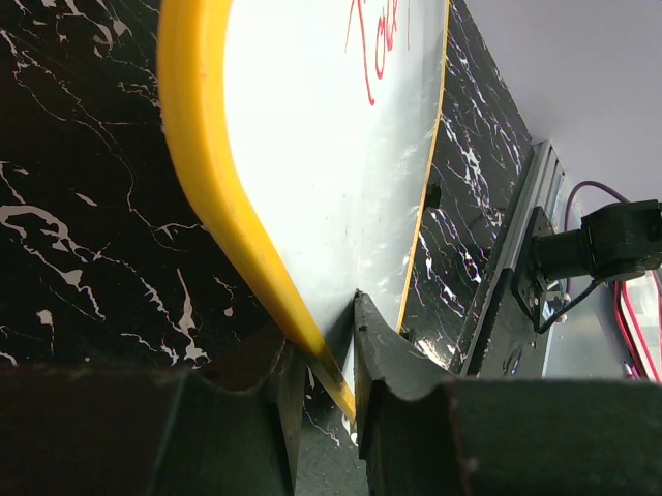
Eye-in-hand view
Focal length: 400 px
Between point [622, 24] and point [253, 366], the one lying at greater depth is point [622, 24].
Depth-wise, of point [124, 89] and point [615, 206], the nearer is point [124, 89].
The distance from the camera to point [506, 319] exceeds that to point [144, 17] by 22.9 cm.
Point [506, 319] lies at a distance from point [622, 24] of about 49.7 cm.
